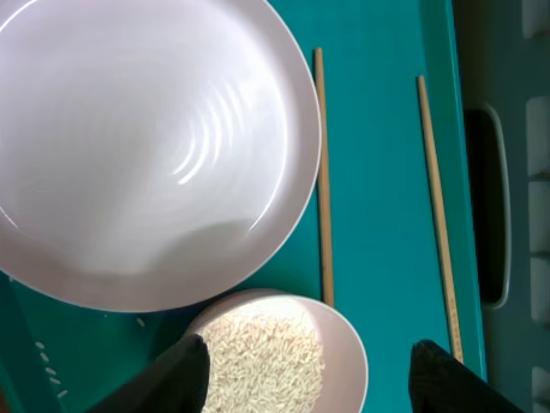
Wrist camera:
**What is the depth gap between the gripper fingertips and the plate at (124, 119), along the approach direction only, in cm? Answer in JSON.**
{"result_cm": 13.7}

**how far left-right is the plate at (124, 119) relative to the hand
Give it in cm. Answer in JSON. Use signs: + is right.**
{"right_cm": -9.9}

